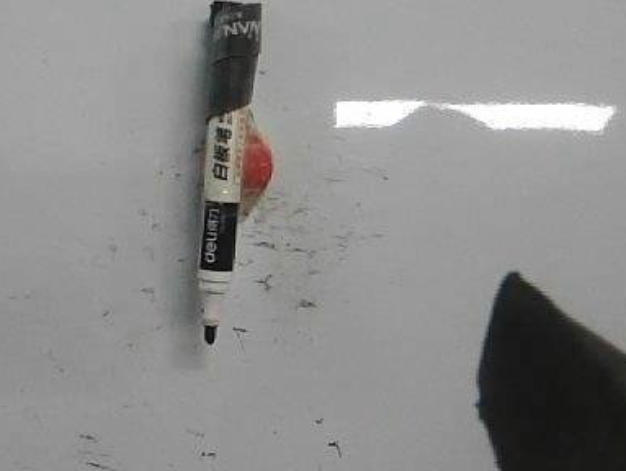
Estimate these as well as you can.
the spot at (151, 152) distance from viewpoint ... 13 inches
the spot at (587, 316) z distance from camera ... 14 inches
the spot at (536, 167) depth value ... 14 inches
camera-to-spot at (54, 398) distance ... 14 inches
